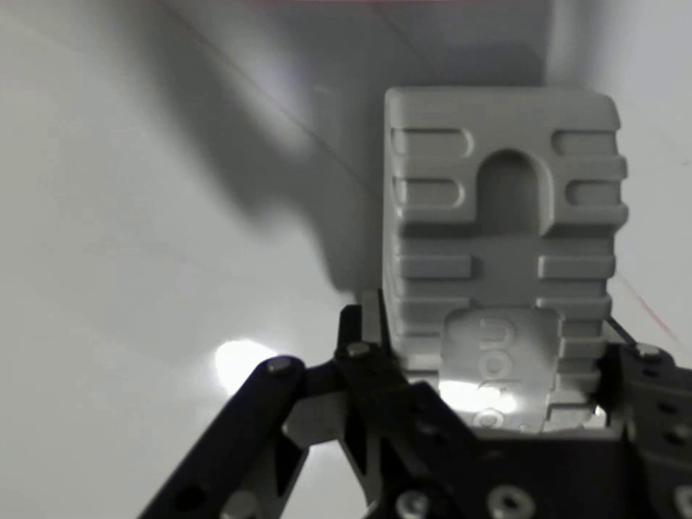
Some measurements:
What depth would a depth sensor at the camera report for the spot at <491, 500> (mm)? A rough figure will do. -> Roughly 71 millimetres.
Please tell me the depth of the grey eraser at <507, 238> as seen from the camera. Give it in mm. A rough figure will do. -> Roughly 119 millimetres.
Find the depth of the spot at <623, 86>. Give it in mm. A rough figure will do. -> Roughly 147 millimetres.
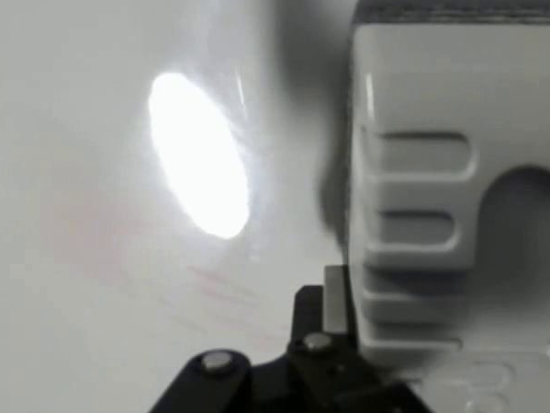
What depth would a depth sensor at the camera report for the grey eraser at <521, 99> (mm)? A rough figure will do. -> Roughly 102 millimetres.
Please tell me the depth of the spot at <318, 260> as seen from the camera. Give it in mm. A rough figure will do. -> Roughly 188 millimetres.
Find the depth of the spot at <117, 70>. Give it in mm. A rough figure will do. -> Roughly 159 millimetres.
